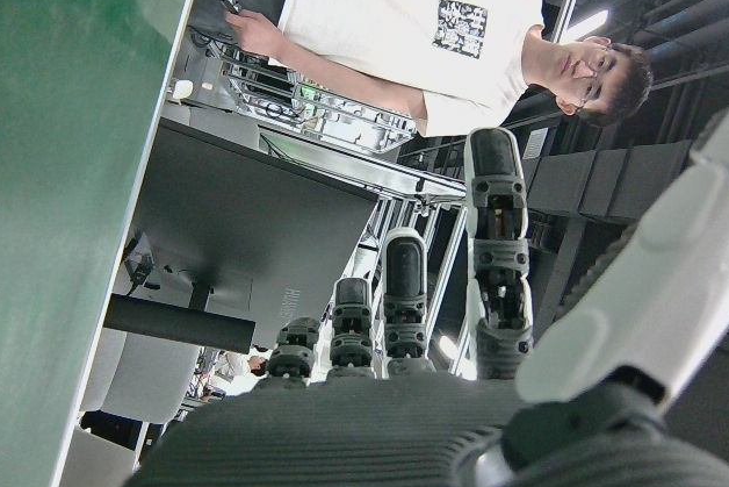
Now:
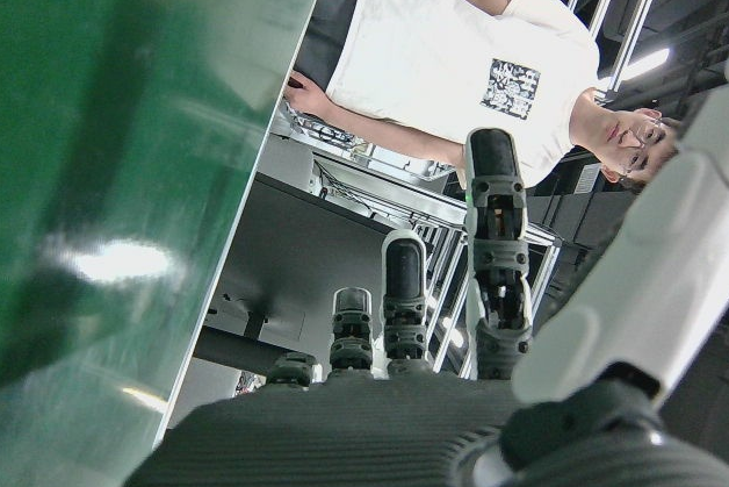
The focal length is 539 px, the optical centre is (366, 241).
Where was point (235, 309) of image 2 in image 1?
[179, 282]
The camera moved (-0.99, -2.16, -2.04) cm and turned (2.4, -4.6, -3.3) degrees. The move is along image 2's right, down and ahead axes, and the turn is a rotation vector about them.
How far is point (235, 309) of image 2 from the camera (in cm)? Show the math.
In image 1: (179, 282)
Lens distortion: small
Corrected for the turn = (179, 282) rotated by (-2.4, 4.6, 3.3) degrees = (223, 294)
Disparity in y = 294 - 309 = -15 px
Pixels from centre = 294 - 241 = 53 px
Depth = (focal length * move down - pixels from centre * move ahead) / disparity = (539 * (-2.16) - 53 * (-2.04)) / (-15) = (-1164.24 - (-108.12)) / (-15) = -1056.12 / (-15) = 70.4 cm
